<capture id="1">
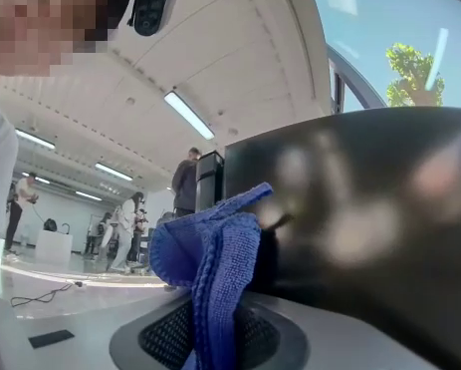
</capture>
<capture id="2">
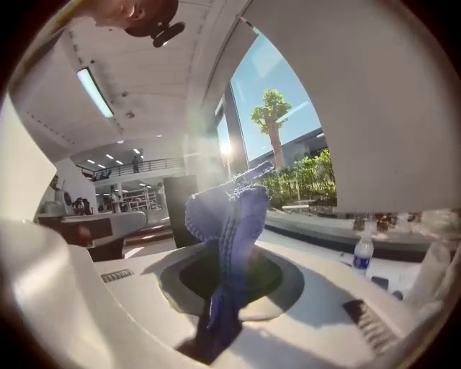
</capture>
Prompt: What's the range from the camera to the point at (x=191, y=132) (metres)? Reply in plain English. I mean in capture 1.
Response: Around 3.28 m.

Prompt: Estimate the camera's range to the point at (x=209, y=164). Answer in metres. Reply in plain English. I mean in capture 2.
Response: Somewhere near 2.02 m.

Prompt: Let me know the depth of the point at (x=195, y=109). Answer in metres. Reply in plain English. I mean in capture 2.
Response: Maybe 1.98 m.

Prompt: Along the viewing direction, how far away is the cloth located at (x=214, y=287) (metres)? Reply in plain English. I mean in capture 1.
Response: The depth is 0.06 m.

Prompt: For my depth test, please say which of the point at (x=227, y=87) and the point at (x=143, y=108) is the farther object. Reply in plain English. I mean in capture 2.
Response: The point at (x=143, y=108) lies farther out.

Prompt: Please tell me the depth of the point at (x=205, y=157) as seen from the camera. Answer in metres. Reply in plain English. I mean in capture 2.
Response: Close to 2.01 m.

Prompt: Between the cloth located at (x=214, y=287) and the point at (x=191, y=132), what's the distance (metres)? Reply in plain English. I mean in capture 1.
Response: Somewhere around 3.55 m.

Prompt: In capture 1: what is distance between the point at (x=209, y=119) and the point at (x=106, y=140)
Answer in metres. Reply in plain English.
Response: Roughly 2.63 m in a straight line.

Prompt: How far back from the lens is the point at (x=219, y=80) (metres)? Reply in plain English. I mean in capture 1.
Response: 2.29 m.

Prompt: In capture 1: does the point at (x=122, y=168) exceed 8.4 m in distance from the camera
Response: no

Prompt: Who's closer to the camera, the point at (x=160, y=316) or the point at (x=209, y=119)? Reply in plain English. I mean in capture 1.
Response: Going with the point at (x=160, y=316).

